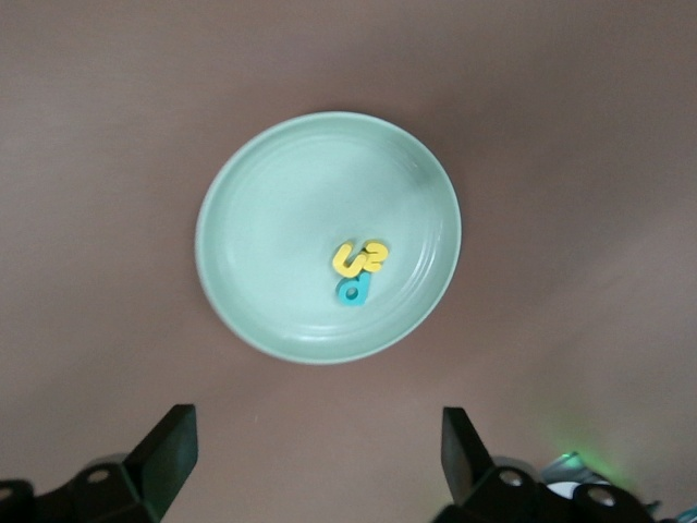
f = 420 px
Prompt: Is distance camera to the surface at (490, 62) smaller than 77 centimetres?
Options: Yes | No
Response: Yes

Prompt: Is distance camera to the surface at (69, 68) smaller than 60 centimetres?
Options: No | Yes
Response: Yes

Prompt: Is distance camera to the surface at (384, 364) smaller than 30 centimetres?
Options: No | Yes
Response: No

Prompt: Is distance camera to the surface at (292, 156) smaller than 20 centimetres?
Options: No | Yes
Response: No

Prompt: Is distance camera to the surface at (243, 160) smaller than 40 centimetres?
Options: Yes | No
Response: Yes

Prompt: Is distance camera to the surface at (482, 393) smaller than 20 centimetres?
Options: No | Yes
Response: No

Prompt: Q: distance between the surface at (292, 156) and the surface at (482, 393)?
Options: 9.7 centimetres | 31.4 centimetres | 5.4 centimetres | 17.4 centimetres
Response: 31.4 centimetres

